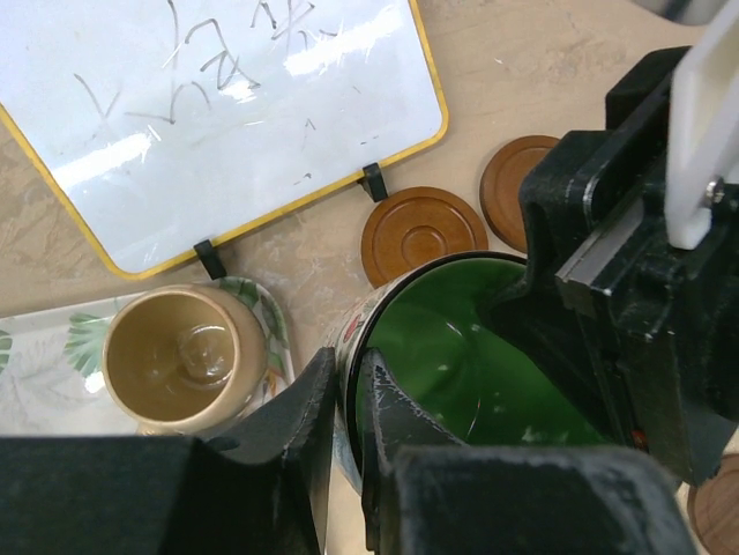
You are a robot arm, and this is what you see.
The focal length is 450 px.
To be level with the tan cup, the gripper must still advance 116 millimetres.
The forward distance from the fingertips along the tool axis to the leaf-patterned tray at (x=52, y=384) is 97 millimetres.
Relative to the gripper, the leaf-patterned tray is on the left.
